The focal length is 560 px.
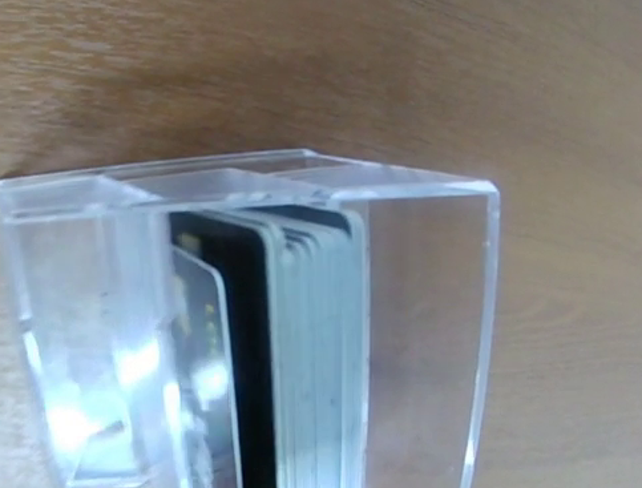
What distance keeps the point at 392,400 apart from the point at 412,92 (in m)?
0.103

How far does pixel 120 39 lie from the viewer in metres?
0.138

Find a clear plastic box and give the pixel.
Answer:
[427,345]

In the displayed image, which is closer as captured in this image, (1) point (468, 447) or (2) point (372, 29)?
(2) point (372, 29)

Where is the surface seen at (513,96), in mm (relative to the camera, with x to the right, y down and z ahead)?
(65, -48, 174)

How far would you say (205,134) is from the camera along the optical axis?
151 mm

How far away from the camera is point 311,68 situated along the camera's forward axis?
15.4 centimetres

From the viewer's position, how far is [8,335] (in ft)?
0.486

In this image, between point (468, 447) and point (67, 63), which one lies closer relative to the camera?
point (67, 63)

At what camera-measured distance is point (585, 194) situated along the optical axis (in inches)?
7.58

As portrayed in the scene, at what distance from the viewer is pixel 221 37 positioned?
0.145 m

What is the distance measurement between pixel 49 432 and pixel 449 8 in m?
0.185

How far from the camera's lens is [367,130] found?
163 millimetres

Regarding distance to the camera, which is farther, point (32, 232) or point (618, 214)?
point (618, 214)

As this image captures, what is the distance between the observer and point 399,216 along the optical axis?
0.173 m

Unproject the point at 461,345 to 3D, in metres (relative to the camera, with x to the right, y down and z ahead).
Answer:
(0.050, 0.035, 0.192)

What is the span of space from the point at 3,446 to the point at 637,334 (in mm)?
260

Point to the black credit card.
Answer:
(249, 345)

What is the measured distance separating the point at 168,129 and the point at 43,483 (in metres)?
0.127
